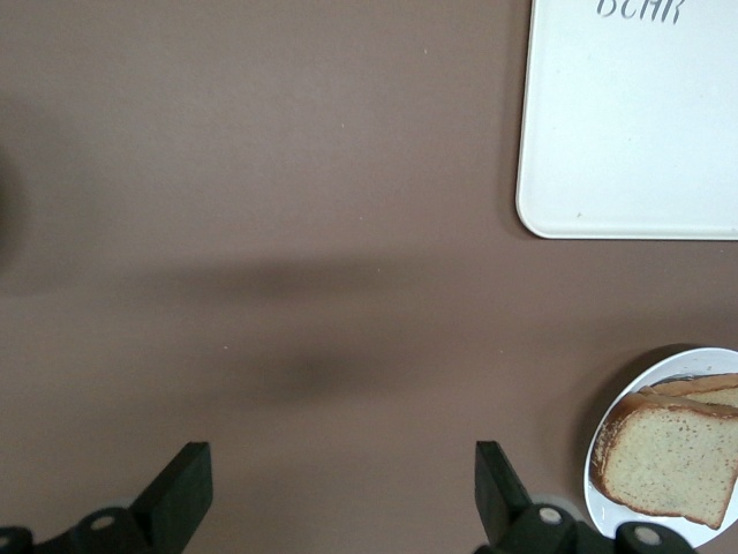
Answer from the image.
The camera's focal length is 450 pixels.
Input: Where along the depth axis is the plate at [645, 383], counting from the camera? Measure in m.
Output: About 0.41 m.
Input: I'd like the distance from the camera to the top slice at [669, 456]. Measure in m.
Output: About 0.39 m.
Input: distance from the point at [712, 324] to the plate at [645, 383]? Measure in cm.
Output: About 11 cm.
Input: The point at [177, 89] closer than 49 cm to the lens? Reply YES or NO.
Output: YES.
